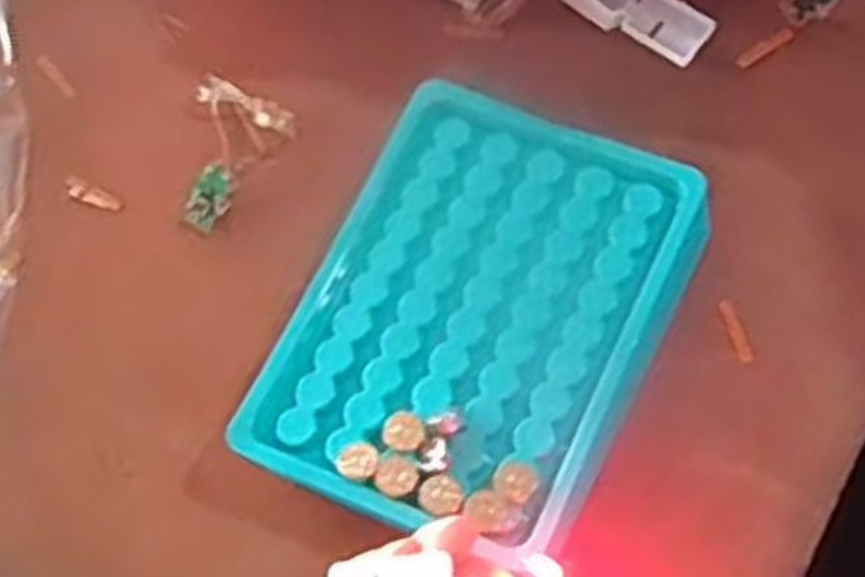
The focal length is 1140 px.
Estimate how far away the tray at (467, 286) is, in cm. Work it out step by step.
Endpoints: (574, 127), (384, 524)
True span ≈ 13.1 cm
Apparent span = sqrt((574 - 384)^2 + (524 - 127)^2) = 440 px
Distance = focal length * true span / apparent span = 1140 * 13.1 / 440 = 33.9 cm
